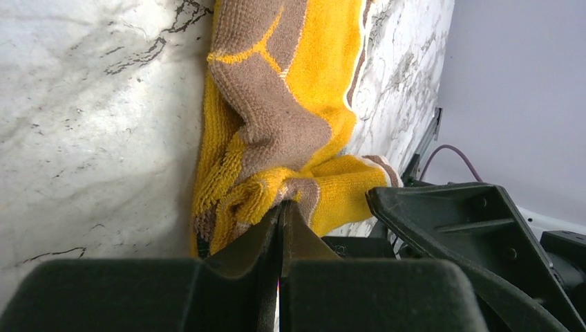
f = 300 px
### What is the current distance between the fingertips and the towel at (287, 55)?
I estimate 7.1 centimetres.

